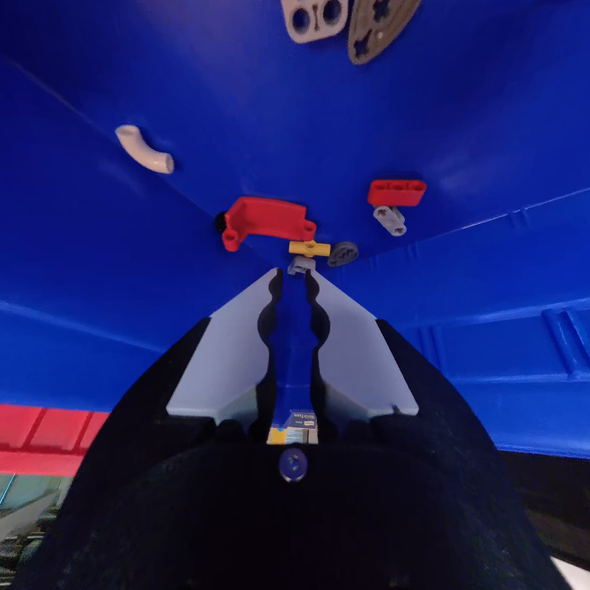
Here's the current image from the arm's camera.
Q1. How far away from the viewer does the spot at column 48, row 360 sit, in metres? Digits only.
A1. 0.080

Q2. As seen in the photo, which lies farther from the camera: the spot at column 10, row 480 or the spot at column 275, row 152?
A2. spot at column 10, row 480

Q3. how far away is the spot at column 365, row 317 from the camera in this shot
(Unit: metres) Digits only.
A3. 0.097

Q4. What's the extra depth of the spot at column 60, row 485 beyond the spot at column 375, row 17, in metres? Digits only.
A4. 4.606

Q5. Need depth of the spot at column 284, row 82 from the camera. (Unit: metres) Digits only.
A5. 0.084

